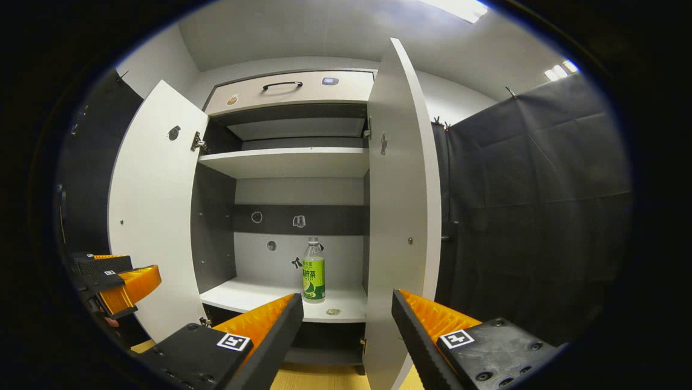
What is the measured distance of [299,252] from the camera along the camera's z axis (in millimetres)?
668

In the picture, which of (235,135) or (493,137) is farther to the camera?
(493,137)

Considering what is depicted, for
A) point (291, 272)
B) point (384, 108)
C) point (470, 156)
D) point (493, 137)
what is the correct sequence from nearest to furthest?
1. point (384, 108)
2. point (291, 272)
3. point (493, 137)
4. point (470, 156)

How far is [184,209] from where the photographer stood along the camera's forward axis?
0.364 meters

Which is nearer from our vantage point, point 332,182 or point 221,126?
point 221,126

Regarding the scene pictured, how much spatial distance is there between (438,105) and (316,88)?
8.518ft

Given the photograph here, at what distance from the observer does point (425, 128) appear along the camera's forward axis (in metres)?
0.179

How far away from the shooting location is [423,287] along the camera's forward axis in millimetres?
152

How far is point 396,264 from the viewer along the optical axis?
232 millimetres

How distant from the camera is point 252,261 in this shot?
0.638m

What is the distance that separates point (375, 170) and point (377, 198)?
0.067 m

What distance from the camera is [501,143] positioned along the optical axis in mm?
743

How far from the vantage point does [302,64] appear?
222.2 centimetres

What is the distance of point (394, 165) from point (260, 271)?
25.82 inches

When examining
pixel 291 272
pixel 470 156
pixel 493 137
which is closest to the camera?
pixel 291 272

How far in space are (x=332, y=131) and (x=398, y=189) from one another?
510 mm

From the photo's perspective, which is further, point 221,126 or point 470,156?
point 470,156

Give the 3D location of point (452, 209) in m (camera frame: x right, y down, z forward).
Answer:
(0.668, 0.091, 1.083)

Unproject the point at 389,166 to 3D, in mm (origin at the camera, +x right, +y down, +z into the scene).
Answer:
(65, -48, 282)

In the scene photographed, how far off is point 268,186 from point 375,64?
9.624ft

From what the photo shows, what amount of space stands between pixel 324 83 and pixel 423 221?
514 mm

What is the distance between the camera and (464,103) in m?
2.448

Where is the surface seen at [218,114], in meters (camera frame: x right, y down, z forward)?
(-0.371, -0.277, 0.438)
